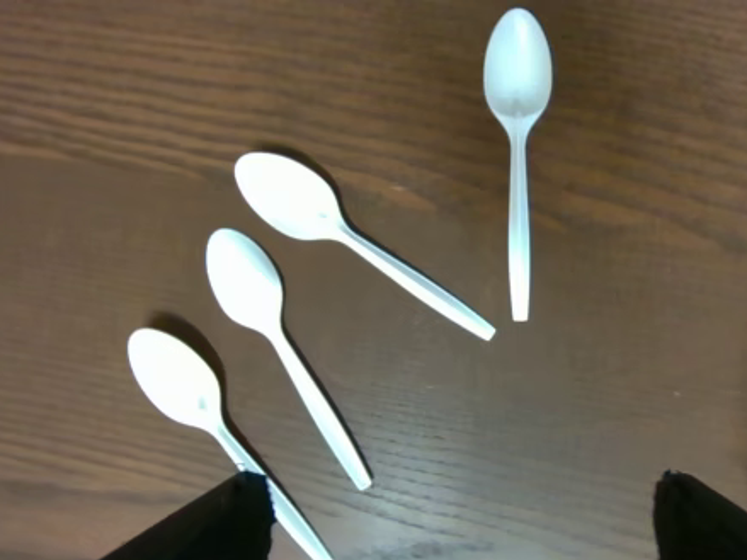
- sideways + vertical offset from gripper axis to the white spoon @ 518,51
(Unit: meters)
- It's 0.033 m to the right and 0.065 m up in the gripper's frame.
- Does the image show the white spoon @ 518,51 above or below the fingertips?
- The white spoon @ 518,51 appears above the fingertips in the image.
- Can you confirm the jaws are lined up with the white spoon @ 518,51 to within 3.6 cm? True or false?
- False.
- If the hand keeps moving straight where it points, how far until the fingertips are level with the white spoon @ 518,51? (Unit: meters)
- Around 0.257 m to go.
